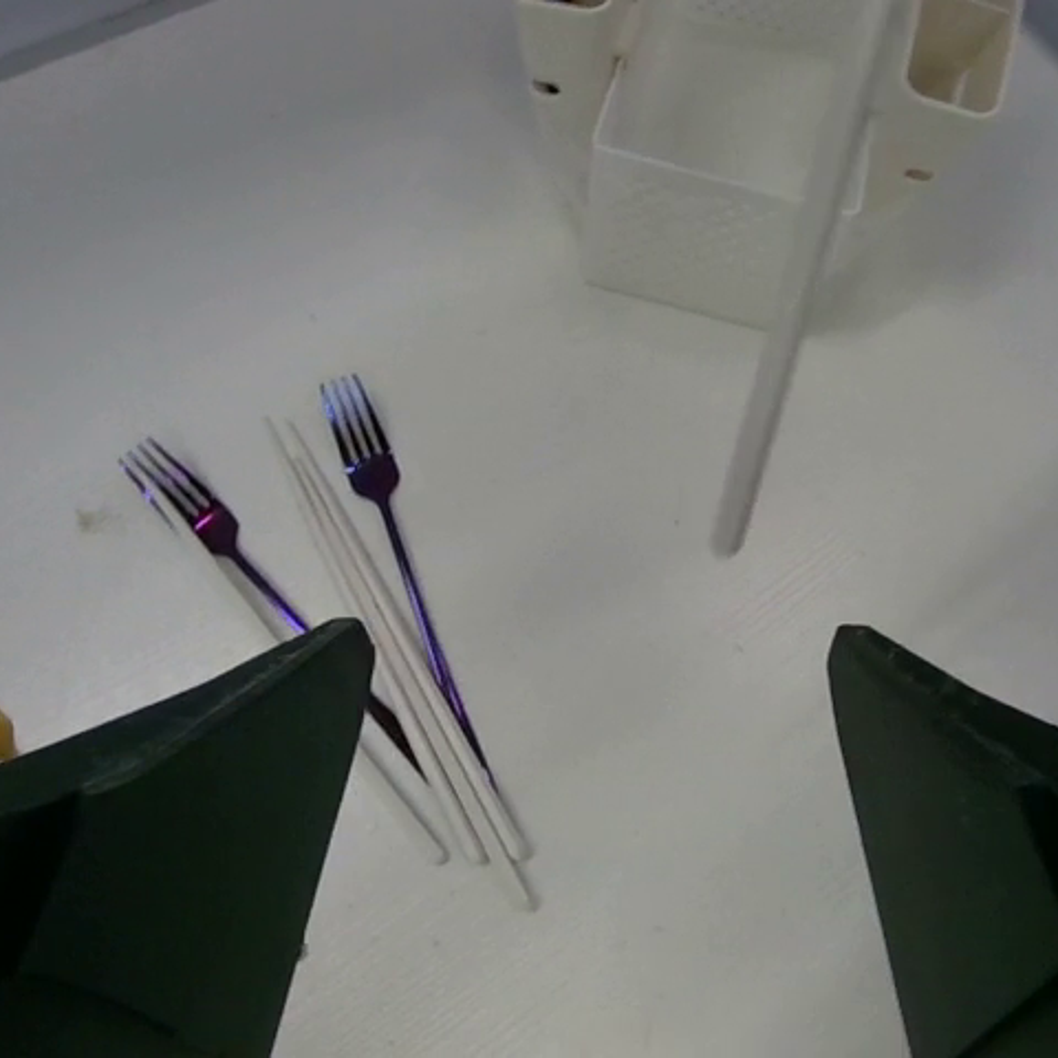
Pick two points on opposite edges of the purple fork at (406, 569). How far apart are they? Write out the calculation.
True size ~ 19.1 cm
Edges: (339, 378), (469, 746)
Apparent size = sqrt((469 - 339)**2 + (746 - 378)**2) = 390 px
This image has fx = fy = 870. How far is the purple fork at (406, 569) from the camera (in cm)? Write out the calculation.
Depth = focal length * true size / apparent size = 870 * 19.1 / 390 = 42.6 cm
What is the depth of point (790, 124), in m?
0.502
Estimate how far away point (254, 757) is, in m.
0.105
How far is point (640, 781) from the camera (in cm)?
38.3
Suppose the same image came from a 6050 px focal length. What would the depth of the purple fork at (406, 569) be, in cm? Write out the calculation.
Depth = focal length * true size / apparent size = 6050 * 19.1 / 390 = 296.3 cm
